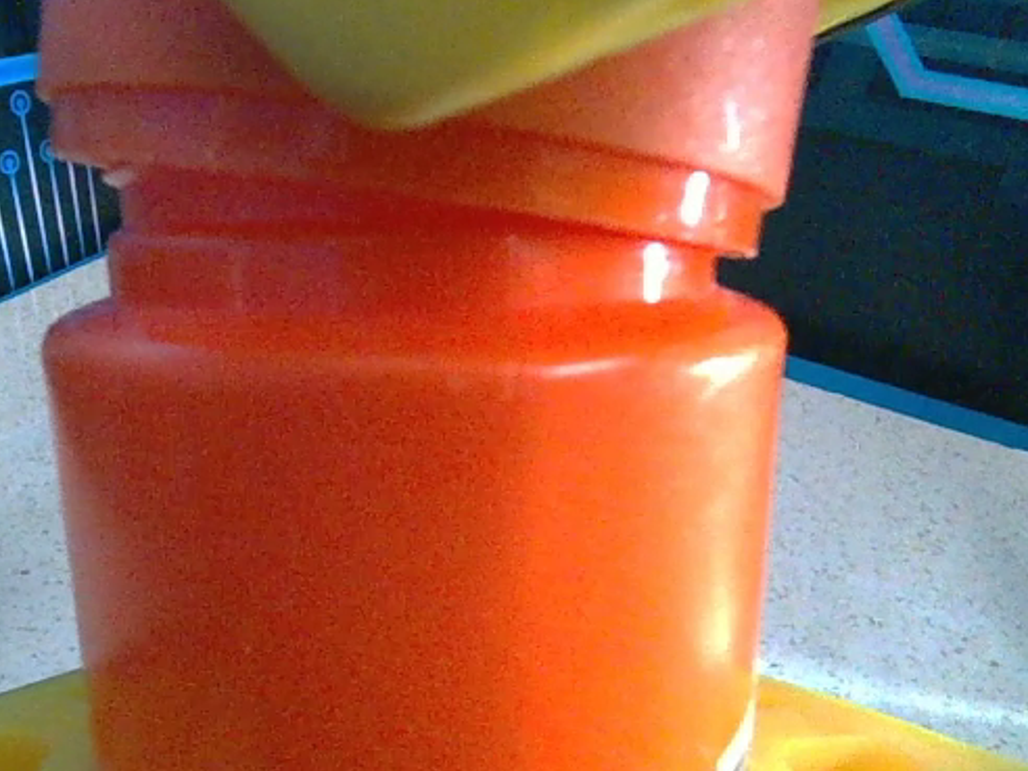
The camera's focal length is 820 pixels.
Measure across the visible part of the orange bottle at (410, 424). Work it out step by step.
Real size ~ 4.6 cm
Edge pixels: (50, 391), (772, 458)
Size in pixels = sqrt((772 - 50)**2 + (458 - 391)**2) = 725 px
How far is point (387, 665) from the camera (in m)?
0.046
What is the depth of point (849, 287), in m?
0.614
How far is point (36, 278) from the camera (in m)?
0.650
